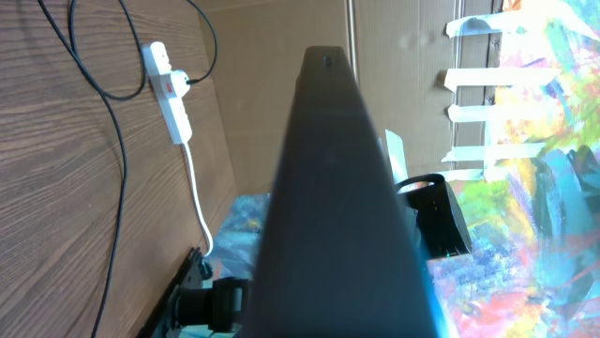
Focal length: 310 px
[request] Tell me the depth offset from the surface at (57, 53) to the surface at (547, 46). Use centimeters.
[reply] Relative to the surface at (57, 53), the surface at (547, 46) is further back by 49.1 cm.
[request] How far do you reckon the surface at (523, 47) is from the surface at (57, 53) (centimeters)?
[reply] As the crow flies, the surface at (523, 47) to the surface at (57, 53) is 110.4 cm.
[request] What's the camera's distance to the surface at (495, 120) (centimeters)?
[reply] Seen from the camera, the surface at (495, 120) lies at a depth of 96.0 cm.
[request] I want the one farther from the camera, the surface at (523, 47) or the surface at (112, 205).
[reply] Between the surface at (112, 205) and the surface at (523, 47), the one that lies farther from the camera is the surface at (523, 47).
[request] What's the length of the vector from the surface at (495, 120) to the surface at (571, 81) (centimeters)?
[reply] The Euclidean distance from the surface at (495, 120) to the surface at (571, 81) measures 22.9 cm.
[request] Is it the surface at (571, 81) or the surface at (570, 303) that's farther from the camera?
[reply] Comparing the surface at (570, 303) and the surface at (571, 81), the more distant object is the surface at (570, 303).
